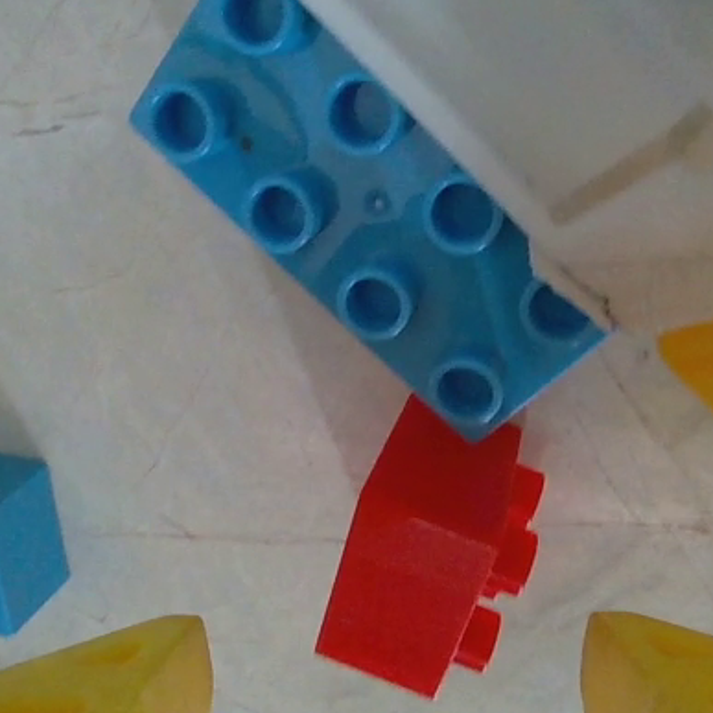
If you push the white container @ (538, 46) toward the centre of the photo, on which side of it are you, left or right?
1: left
2: right
2
To lose sight of the white container @ (538, 46) as quickly as possible by panning, which way should the camera go, left or right?
1: left
2: right
1
